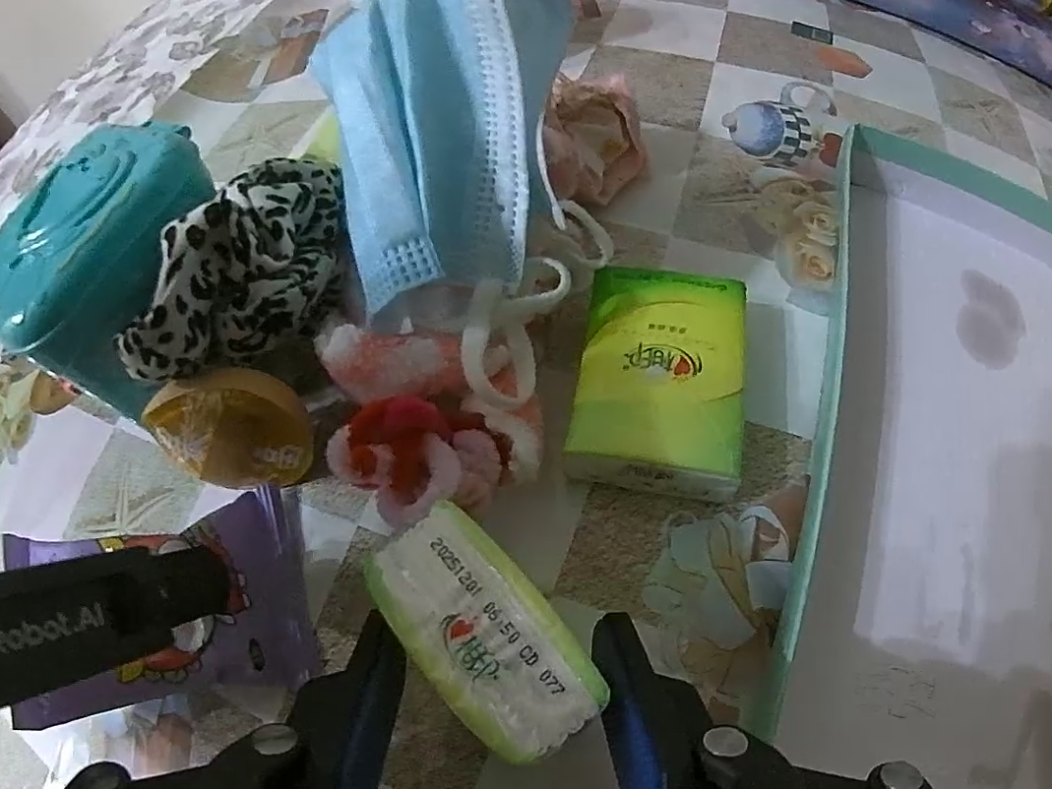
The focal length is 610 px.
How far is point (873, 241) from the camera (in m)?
0.18
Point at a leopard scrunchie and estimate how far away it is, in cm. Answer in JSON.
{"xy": [244, 273], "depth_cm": 13.9}
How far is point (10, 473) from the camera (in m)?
0.21
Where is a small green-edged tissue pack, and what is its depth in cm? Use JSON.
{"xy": [481, 642], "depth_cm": 10.1}
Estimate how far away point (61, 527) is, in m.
0.20
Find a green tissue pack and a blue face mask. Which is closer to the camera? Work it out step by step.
Green tissue pack: pixel (659, 383), depth ≈ 15.3 cm
Blue face mask: pixel (442, 138), depth ≈ 12.8 cm
Depths: 12.8 < 15.3
Answer: blue face mask
